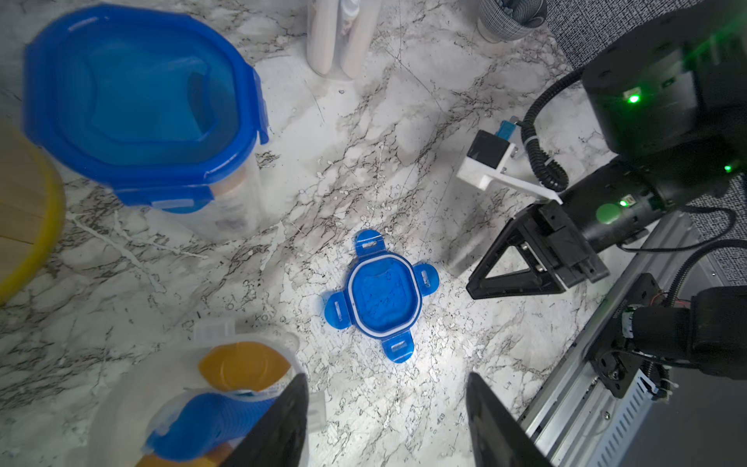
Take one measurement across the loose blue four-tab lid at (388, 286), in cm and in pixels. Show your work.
Physical span ≈ 8.4 cm
Edge pixels: (362, 332), (405, 258)
Apparent span = √((405 - 362)² + (332 - 258)²) = 86 px
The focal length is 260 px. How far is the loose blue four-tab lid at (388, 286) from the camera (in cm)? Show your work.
Depth = focal length · physical span / apparent span = 260 · 8.4 / 86 = 25.4 cm
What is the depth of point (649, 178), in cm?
18.6
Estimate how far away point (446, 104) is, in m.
0.357
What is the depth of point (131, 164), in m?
0.106
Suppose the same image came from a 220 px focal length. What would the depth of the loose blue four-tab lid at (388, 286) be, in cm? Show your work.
Depth = focal length · physical span / apparent span = 220 · 8.4 / 86 = 21.5 cm
